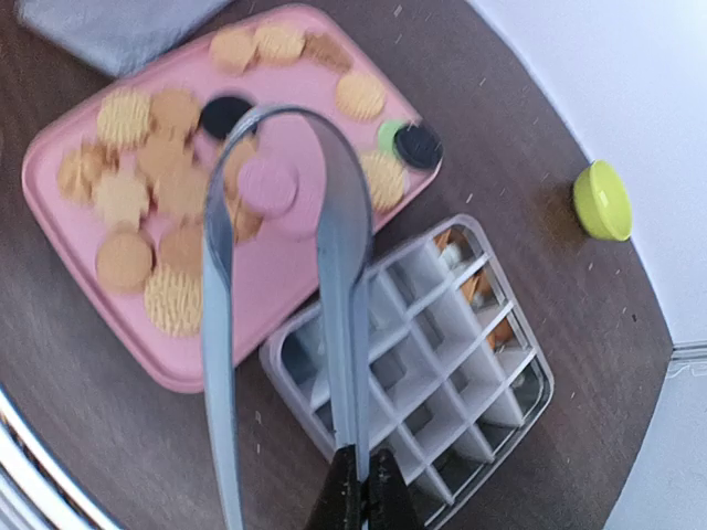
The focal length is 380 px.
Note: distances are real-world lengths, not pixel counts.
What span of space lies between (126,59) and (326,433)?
0.325m

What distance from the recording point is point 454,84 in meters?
0.392

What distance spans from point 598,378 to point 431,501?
1.027 ft

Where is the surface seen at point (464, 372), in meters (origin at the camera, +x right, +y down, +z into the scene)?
(0.082, 0.086, 0.276)

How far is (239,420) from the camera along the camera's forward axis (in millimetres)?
234

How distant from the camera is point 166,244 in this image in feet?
0.738

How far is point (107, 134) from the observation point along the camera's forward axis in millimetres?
218

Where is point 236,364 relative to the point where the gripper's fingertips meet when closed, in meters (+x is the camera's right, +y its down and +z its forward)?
(-0.084, 0.015, 0.147)

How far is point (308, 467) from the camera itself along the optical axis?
24.5cm

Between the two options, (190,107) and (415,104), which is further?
(415,104)

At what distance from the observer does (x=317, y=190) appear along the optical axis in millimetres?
286

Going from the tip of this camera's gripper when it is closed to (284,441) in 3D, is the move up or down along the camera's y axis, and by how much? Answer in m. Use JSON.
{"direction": "down", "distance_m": 0.073}

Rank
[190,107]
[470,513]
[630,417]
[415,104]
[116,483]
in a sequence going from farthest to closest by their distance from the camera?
[630,417] → [415,104] → [470,513] → [190,107] → [116,483]

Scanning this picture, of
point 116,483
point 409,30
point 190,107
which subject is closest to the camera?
point 116,483

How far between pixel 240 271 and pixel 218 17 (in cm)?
24.6

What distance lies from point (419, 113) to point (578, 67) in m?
0.318

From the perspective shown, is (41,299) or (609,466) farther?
(609,466)

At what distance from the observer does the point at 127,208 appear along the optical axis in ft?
0.701

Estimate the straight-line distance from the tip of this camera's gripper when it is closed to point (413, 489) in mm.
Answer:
190

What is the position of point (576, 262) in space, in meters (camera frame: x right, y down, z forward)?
(0.276, 0.000, 0.422)

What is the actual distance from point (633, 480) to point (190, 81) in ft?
2.556

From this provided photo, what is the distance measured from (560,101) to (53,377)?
0.701 metres

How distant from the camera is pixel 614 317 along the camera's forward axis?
1.463ft

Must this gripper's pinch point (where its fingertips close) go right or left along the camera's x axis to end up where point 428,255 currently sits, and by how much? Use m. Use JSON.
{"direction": "right", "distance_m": 0.047}

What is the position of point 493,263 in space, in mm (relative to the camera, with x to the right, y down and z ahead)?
(107, 1, 287)

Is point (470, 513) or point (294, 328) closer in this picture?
point (294, 328)

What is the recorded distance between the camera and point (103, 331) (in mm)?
207
